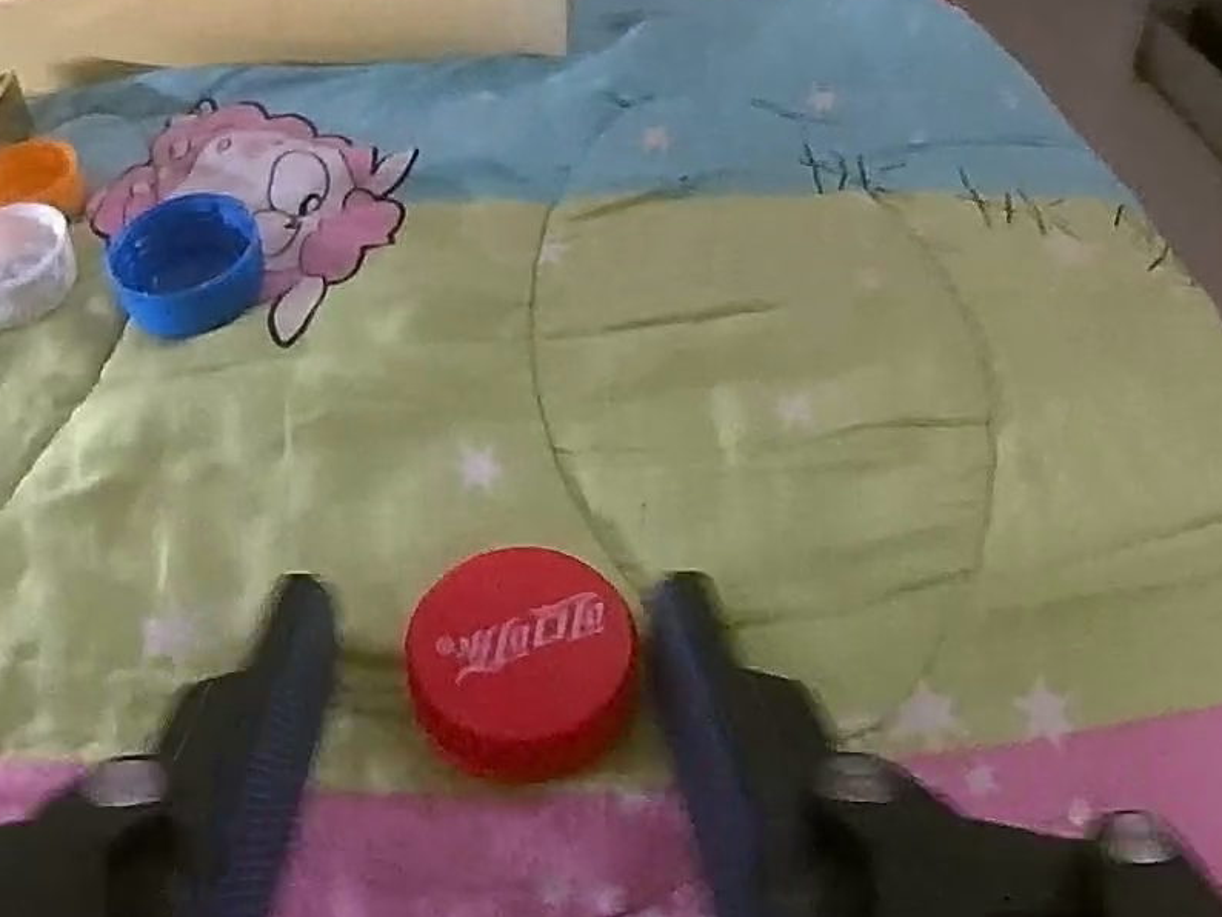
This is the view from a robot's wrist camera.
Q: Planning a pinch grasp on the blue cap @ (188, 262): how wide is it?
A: 3.0 cm
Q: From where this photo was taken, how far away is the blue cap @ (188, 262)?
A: 18.6 cm
